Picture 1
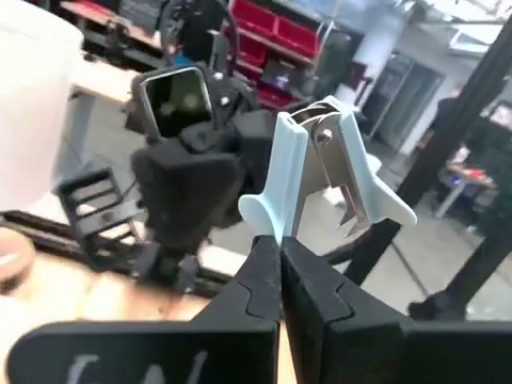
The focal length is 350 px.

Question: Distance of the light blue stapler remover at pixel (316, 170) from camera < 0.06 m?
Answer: no

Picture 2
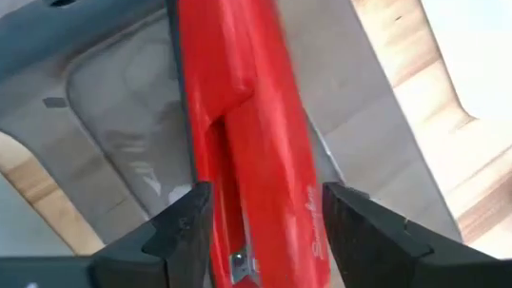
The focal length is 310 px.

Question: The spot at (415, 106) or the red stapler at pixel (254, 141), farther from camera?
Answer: spot at (415, 106)

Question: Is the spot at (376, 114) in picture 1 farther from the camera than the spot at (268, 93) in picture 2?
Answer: yes

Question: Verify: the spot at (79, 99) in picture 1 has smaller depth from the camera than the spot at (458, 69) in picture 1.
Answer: yes

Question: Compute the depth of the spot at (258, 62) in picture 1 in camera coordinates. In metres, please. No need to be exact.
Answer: 4.5

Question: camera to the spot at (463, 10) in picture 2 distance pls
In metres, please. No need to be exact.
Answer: 0.2

